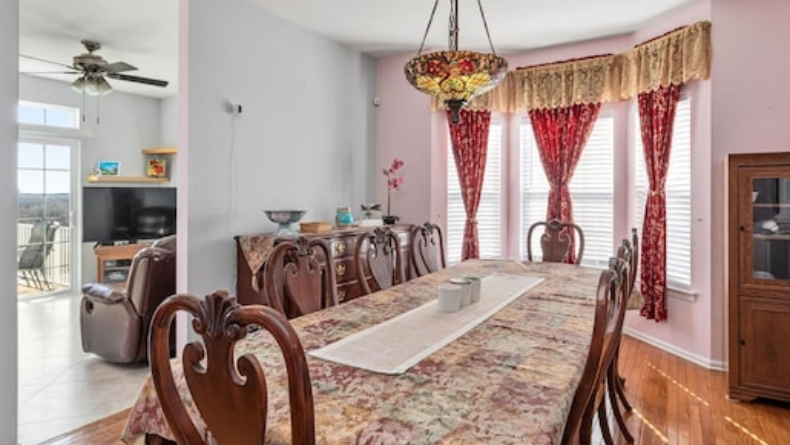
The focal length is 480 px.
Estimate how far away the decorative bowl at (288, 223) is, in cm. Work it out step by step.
Opposite edges: (263, 213), (306, 213)
True size ≈ 32.8 cm
Apparent size = 306 − 263 = 43 px
Depth = focal length × true size ÷ apparent size = 480 × 32.8 ÷ 43 = 366.1 cm
